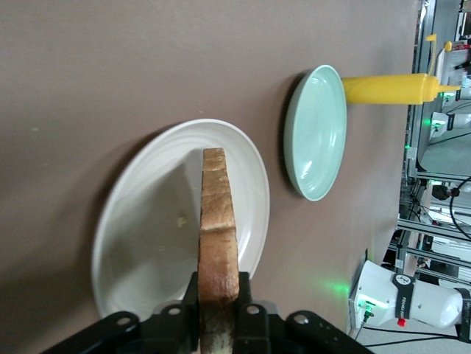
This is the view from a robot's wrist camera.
Is the mint green plate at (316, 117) on the left or right of the gripper as seen in the photo? Answer in a sentence.

For the mint green plate, it's right.

The bread slice closer than 3 cm to the fingertips? (Y/N)

N

From the end effector's own viewpoint, up or down to point at the mint green plate? Answer in a sentence.

It's up.

depth from camera for the mint green plate
Answer in a sentence.

I'd say 44.1 cm.

